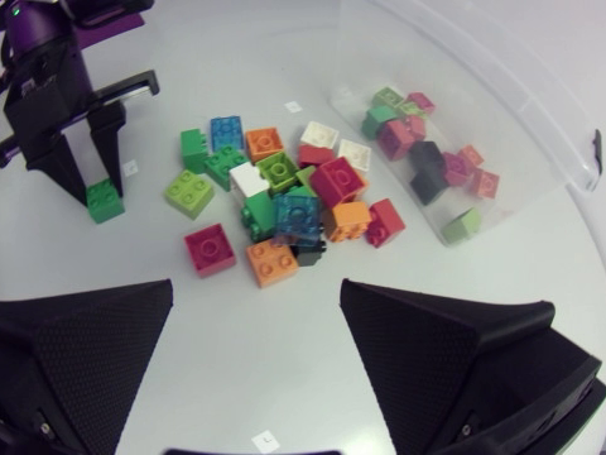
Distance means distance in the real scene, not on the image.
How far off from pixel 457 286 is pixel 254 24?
1.664 ft

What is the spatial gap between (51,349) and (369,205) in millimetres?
273

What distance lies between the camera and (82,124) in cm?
26.6

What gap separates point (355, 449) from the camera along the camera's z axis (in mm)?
180

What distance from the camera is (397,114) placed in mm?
249

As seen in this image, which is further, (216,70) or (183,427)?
(216,70)

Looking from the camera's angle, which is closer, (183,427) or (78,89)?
(78,89)

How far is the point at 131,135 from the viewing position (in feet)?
0.881

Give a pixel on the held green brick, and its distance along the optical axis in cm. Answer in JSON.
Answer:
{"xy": [101, 201], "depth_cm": 20.9}

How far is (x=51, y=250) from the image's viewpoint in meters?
0.197

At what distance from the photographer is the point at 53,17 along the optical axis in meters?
0.101

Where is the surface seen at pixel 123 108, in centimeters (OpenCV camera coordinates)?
(-13.8, -9.3, 17.8)

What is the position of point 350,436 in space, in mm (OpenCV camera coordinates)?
(45, 167, 184)

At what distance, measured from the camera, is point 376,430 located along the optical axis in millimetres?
189

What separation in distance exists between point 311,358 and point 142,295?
0.547 feet

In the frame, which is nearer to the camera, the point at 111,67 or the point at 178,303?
the point at 178,303

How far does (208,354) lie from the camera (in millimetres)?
196

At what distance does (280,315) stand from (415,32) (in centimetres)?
24.5
